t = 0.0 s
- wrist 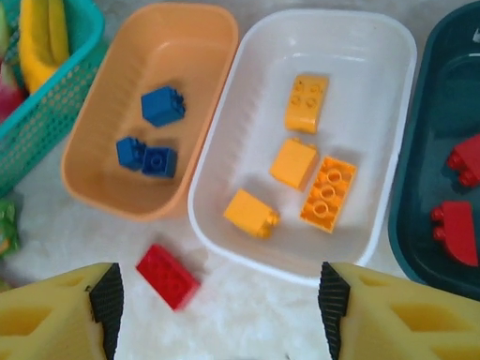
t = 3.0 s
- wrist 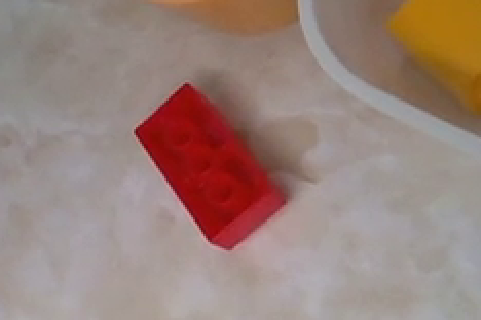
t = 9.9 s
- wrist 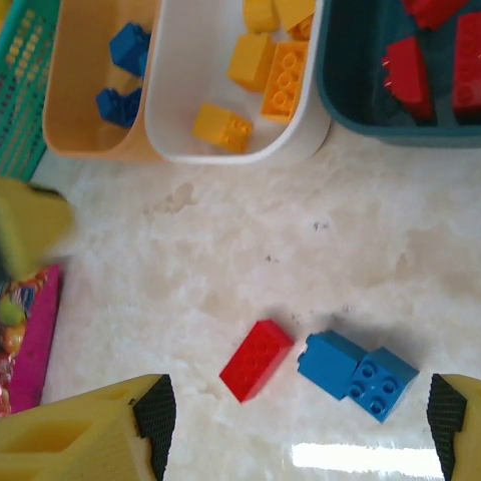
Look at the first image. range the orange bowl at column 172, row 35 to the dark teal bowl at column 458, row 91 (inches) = 12.9
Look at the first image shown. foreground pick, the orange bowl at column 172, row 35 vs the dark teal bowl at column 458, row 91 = dark teal bowl
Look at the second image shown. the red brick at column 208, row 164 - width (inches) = 1.4
